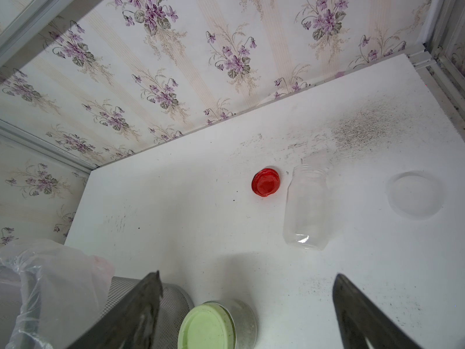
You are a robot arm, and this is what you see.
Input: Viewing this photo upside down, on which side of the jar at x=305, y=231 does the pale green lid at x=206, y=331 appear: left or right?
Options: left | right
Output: right
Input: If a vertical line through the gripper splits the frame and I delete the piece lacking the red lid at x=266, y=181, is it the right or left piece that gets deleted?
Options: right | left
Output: left
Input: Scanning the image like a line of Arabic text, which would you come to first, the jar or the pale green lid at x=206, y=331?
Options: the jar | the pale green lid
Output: the jar
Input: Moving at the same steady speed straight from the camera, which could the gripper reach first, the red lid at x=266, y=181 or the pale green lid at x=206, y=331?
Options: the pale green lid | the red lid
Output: the pale green lid
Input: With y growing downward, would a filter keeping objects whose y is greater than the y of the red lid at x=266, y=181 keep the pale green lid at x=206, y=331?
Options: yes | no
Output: yes
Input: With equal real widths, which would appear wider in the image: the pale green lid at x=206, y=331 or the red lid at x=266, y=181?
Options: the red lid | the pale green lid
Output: the pale green lid
